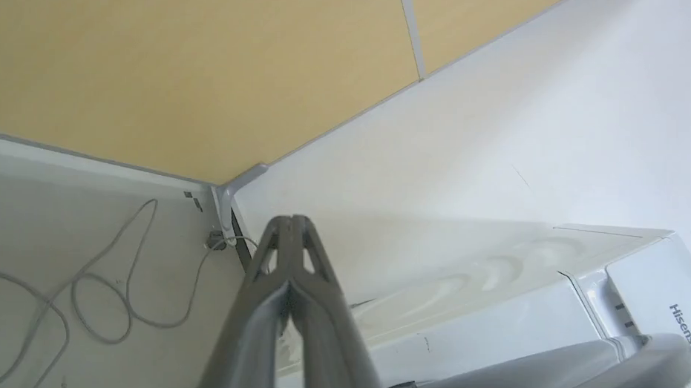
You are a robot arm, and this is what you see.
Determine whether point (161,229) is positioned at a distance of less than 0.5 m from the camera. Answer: No.
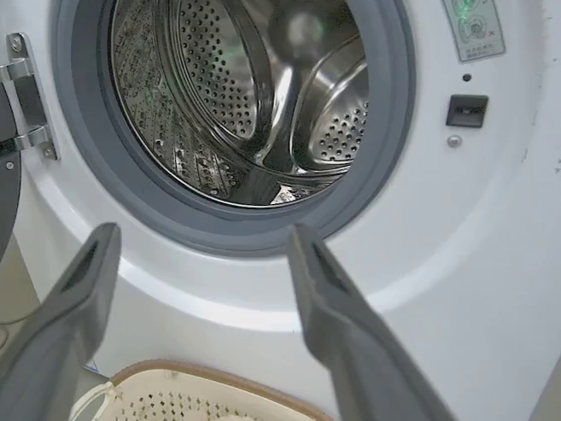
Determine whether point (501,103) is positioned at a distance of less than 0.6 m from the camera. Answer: Yes.
